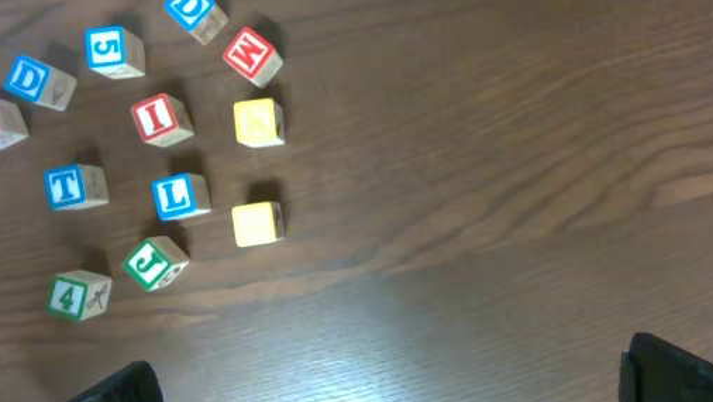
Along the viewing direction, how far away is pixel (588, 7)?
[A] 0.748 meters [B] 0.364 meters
B
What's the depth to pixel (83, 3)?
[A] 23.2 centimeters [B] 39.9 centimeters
B
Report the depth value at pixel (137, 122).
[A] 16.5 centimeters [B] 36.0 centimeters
B
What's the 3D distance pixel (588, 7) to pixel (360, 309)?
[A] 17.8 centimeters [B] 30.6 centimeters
B
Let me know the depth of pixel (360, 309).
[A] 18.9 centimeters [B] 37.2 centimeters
B
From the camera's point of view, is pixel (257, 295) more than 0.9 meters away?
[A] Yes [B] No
B
